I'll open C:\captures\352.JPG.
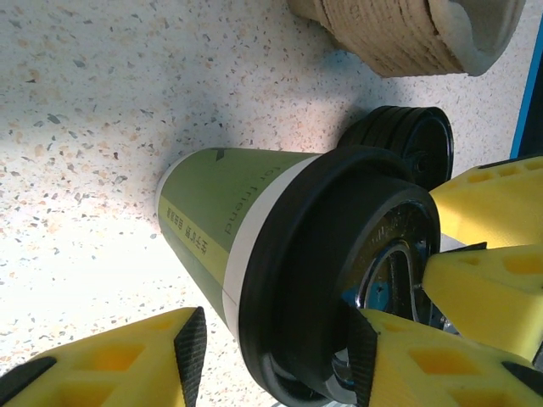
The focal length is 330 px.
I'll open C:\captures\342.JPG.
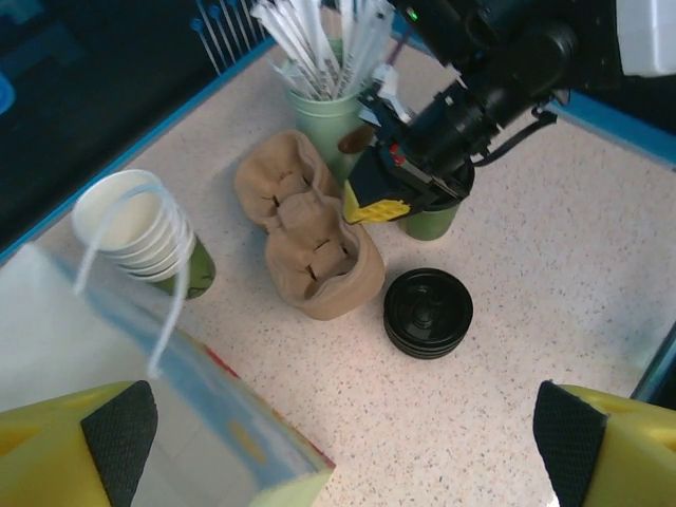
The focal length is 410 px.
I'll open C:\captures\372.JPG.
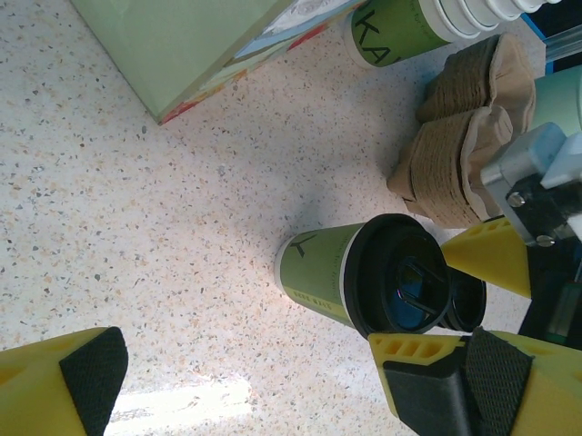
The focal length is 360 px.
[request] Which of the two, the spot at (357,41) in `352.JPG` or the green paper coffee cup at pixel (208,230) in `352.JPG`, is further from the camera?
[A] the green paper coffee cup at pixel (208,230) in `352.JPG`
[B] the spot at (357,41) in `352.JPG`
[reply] [B] the spot at (357,41) in `352.JPG`
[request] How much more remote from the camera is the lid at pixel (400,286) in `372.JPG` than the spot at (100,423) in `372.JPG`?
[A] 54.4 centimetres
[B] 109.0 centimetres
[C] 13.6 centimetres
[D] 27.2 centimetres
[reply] [C] 13.6 centimetres
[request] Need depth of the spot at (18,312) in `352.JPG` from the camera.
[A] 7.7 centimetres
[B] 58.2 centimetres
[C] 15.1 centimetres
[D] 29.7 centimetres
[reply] [C] 15.1 centimetres
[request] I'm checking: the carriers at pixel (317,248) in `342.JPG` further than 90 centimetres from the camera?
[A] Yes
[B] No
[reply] [B] No
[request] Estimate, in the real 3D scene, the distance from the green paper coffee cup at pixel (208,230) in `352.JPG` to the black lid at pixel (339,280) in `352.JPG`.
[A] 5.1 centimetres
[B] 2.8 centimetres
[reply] [A] 5.1 centimetres
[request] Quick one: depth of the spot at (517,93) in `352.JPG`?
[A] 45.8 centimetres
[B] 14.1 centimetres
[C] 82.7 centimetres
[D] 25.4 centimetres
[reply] [A] 45.8 centimetres
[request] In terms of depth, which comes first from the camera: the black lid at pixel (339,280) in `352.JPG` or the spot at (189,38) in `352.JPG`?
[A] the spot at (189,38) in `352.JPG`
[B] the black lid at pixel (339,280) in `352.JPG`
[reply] [B] the black lid at pixel (339,280) in `352.JPG`
